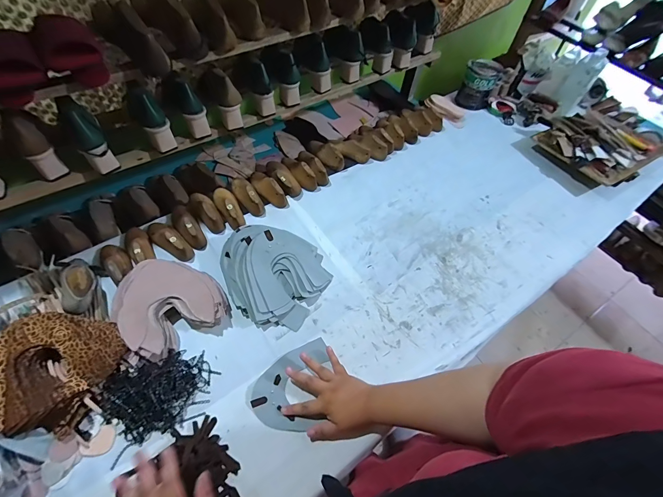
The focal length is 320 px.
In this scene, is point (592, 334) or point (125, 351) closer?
point (125, 351)

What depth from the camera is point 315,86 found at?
3.150 feet

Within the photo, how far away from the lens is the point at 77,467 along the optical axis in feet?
1.698

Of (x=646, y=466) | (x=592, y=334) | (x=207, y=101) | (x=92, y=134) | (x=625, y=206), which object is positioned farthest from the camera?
(x=592, y=334)

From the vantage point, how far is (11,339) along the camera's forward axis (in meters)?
0.535

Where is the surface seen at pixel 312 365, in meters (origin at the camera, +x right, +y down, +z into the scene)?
(-0.036, 0.219, 0.596)

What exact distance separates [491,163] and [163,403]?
3.506ft

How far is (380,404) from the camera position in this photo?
1.742 ft

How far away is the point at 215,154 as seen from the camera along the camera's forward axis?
1134 mm

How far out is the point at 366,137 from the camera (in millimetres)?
962

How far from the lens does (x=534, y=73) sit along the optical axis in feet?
3.674

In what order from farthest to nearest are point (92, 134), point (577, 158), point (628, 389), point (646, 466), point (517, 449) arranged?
point (577, 158), point (92, 134), point (517, 449), point (628, 389), point (646, 466)

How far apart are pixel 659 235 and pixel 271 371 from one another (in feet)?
5.535

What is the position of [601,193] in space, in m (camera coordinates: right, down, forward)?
(0.834, -0.170, 0.983)

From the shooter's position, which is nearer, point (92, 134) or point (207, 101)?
point (92, 134)

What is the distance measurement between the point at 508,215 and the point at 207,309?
81.7cm

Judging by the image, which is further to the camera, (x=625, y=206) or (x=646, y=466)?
(x=625, y=206)

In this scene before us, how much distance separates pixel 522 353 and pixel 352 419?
1304mm

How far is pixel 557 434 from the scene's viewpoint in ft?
0.828

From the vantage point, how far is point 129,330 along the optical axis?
58.4 cm

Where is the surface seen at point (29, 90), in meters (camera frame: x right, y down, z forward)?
(-0.521, -0.273, 0.549)

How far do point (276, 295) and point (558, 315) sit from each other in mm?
1538

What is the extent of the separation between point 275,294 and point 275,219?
8.91 inches
